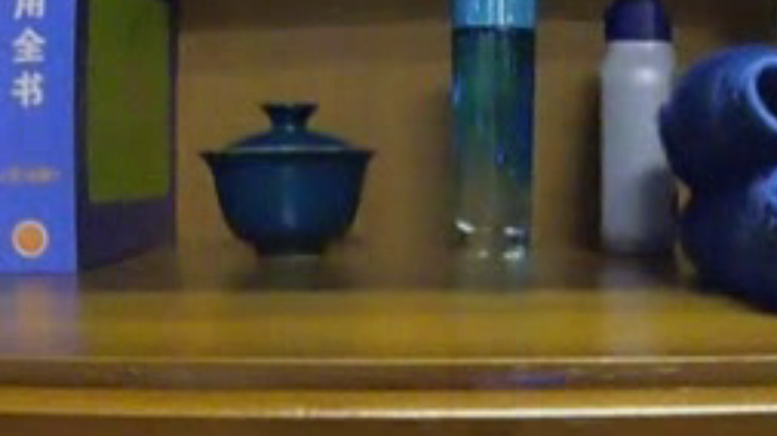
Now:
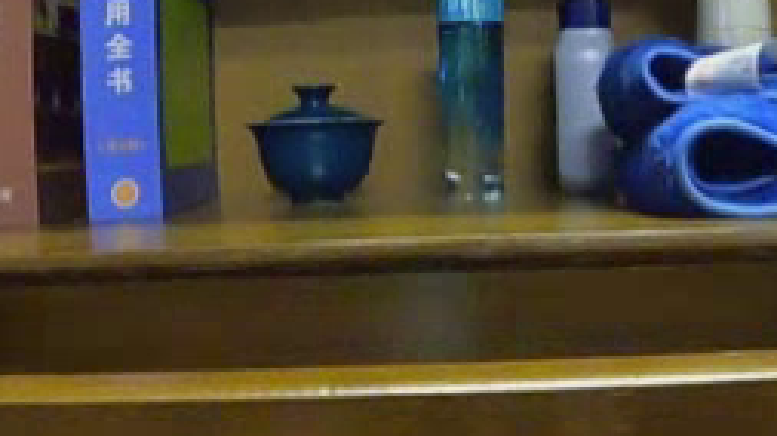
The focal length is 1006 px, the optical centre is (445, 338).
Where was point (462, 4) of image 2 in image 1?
[483, 4]
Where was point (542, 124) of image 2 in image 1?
[581, 162]
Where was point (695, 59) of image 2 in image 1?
out of view
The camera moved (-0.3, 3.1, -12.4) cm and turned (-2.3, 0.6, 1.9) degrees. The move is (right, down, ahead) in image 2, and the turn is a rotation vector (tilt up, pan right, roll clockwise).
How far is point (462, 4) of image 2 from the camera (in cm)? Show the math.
Same point in image 1: (483, 4)
Lens distortion: too large to triangulate
Depth by eye: about 50.8 cm
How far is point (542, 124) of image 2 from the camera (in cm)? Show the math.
Same point in image 1: (581, 162)
Lens distortion: too large to triangulate
Depth by eye: about 61.4 cm
